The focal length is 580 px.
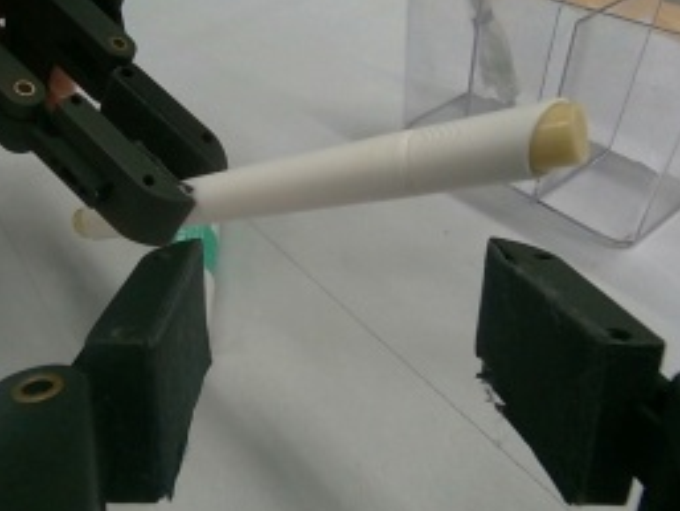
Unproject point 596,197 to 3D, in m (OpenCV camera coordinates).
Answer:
(0.101, -0.023, 0.236)

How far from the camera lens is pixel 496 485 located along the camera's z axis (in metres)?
0.170

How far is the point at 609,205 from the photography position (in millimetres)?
233

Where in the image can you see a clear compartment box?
(609, 70)

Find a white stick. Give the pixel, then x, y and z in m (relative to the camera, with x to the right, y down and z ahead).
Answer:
(369, 173), at (0.006, -0.017, 0.118)

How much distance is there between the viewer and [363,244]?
24.4cm

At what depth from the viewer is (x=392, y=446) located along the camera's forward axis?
0.179 meters

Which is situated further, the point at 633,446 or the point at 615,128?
the point at 615,128

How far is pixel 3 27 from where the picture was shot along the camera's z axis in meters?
0.162

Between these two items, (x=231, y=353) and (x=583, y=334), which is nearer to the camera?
(x=583, y=334)

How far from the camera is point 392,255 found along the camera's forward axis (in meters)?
0.239

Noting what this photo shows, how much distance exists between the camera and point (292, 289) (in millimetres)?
227

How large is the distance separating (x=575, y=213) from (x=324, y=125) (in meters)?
0.136

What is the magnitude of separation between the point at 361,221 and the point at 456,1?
9.8 cm

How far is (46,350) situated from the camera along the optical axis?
0.208 m

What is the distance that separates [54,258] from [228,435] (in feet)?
0.405

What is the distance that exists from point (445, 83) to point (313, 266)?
10.6 cm

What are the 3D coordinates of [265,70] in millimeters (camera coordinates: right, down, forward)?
(-48, -119, 365)

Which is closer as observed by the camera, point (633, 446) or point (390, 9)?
point (633, 446)
